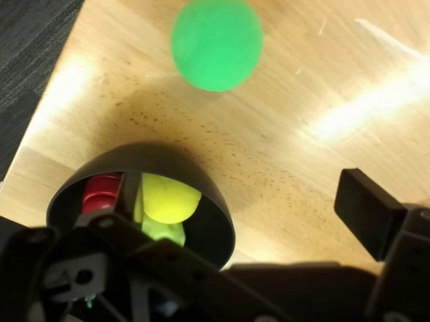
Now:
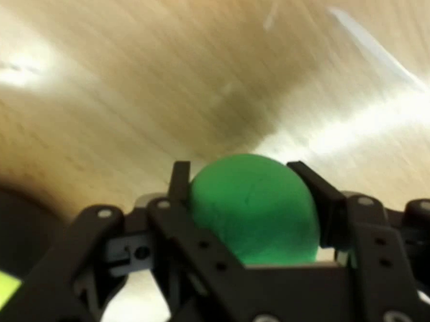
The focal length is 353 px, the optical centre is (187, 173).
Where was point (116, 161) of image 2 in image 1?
[230, 124]
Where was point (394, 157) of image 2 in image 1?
[408, 101]
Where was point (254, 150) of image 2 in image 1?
[316, 107]
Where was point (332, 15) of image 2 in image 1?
[357, 22]
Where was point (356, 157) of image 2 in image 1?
[383, 104]
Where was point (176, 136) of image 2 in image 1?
[267, 104]
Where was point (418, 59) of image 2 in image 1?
[413, 40]
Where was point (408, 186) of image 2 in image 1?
[421, 119]
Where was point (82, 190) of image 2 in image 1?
[207, 145]
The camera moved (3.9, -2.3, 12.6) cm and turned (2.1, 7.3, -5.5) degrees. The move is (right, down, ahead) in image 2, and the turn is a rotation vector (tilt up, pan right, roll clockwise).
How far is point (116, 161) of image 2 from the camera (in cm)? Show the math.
Match in image 1: (230, 124)
Lens distortion: small
Corrected for the turn = (230, 124) rotated by (-2.1, -7.3, 5.5) degrees = (189, 140)
Disparity in x = 189 - 116 = 73 px
Pixels from centre = 189 - 187 = 2 px
Depth = (focal length * move right - pixels from centre * move ahead) / disparity = (353 * 3.9 - 2 * 12.6) / 73 = (1376.7 - 25.2) / 73 = 1351.5 / 73 = 18.5 cm
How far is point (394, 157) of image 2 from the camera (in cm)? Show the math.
Match in image 1: (408, 101)
Lens distortion: small
Corrected for the turn = (408, 101) rotated by (-2.1, -7.3, 5.5) degrees = (353, 137)
Disparity in x = 353 - 394 = -41 px
Pixels from centre = 353 - 187 = 166 px
Depth = (focal length * move right - pixels from centre * move ahead) / disparity = (353 * 3.9 - 166 * 12.6) / (-41) = (1376.7 - 2091.6) / (-41) = -714.9 / (-41) = 17.4 cm
